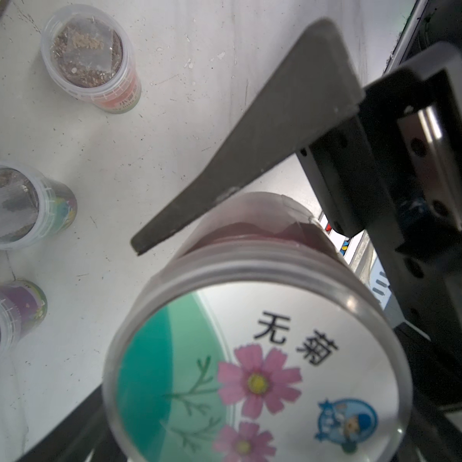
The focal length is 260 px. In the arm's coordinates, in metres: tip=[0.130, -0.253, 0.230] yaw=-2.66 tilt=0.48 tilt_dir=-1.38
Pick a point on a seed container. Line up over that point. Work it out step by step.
Seed container: at (255, 359)
Spot straight below the gripper: (257, 374)
Offset right in the image ≈ -0.005 m
Offset up in the image ≈ 0.019 m
Image right, in the arm's axes = (cos(yaw), sin(yaw)) = (cos(-2.66), sin(-2.66)) = (-0.886, -0.463)
Image up, in the arm's axes = (-sin(yaw), cos(yaw)) = (0.463, -0.886)
Move = offset right × image right + offset up × image up = -0.005 × (-0.886, -0.463) + 0.019 × (0.463, -0.886) = (0.013, -0.015) m
New position = tip + move = (0.130, -0.253) + (0.013, -0.015) = (0.143, -0.268) m
Length of the move = √(0.013² + (-0.015)²) = 0.01985 m
Lined up to begin with (within 0.02 m)? 0.01985 < 0.02, so yes
